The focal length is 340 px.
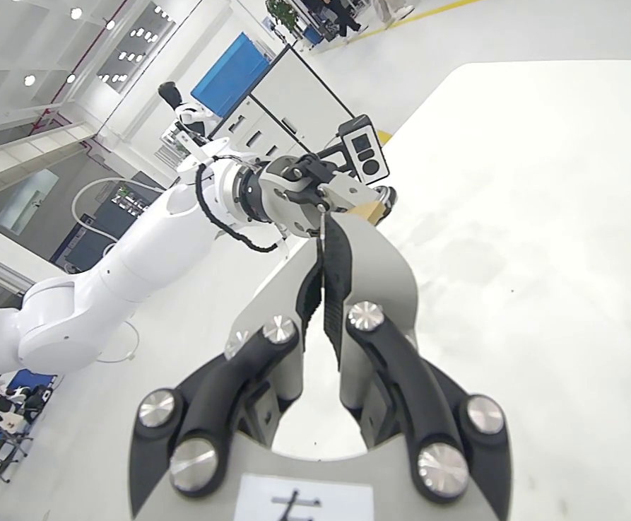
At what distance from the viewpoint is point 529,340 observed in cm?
27.1

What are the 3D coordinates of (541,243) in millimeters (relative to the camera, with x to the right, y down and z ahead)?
(204, -16, 305)

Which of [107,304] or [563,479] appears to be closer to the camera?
[563,479]

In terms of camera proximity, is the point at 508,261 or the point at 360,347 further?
the point at 508,261

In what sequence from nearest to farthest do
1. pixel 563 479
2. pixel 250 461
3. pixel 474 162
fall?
pixel 250 461 < pixel 563 479 < pixel 474 162

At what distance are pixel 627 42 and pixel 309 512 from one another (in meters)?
2.03

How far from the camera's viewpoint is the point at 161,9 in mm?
5559

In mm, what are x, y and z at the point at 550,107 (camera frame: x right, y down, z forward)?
(273, -177, 378)

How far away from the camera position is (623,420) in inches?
8.02

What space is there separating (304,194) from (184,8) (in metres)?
7.36

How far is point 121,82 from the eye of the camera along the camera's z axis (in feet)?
19.29

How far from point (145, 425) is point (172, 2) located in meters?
7.65

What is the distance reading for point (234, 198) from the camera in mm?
386

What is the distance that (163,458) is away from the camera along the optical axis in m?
0.07

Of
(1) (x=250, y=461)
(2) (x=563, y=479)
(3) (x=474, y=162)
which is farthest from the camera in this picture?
(3) (x=474, y=162)

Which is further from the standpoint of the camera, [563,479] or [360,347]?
[563,479]

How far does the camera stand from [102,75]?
5796 mm

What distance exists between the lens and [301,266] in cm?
12.2

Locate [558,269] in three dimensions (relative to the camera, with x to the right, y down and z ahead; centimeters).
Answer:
(20.2, 0.7, 28.1)

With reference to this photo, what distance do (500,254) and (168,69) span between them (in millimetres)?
7042

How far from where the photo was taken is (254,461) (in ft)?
0.24

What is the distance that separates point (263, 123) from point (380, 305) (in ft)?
6.96

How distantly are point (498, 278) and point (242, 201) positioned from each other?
0.27m
